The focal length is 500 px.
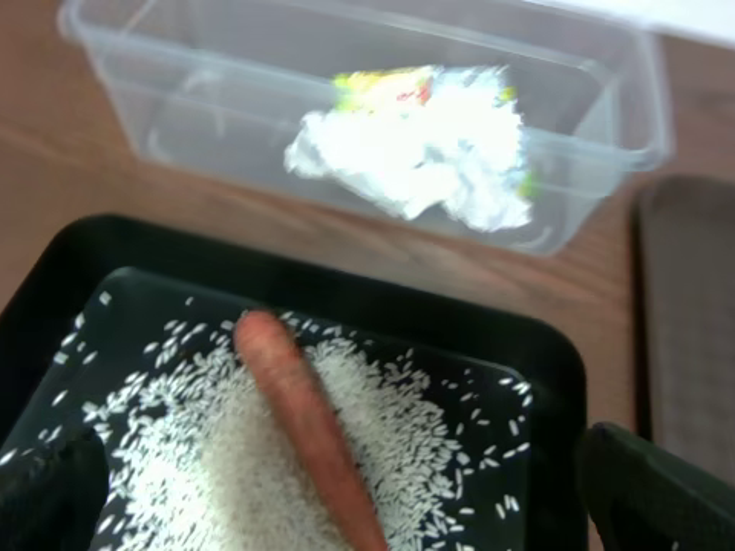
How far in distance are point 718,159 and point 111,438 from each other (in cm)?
46.2

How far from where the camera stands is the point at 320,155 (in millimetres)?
283

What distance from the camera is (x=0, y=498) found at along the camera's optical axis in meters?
0.065

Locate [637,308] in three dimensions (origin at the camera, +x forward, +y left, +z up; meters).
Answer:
(0.313, -0.165, -0.020)

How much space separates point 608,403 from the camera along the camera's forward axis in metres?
0.276

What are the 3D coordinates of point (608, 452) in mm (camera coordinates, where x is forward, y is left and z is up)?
(87, -41, -30)

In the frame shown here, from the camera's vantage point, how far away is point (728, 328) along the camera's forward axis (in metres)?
0.313

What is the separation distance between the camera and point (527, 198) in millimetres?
276

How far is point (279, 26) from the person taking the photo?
1.151ft

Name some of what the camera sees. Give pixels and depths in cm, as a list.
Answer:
- orange carrot (302, 429): 22.3 cm
- white rice (215, 461): 23.0 cm

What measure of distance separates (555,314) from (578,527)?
0.123 meters

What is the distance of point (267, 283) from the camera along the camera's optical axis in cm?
27.0

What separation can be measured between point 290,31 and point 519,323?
259 mm

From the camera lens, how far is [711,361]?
0.298m

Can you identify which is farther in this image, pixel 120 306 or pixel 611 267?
pixel 611 267

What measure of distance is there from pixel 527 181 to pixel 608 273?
104 millimetres

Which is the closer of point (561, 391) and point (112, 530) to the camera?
point (112, 530)
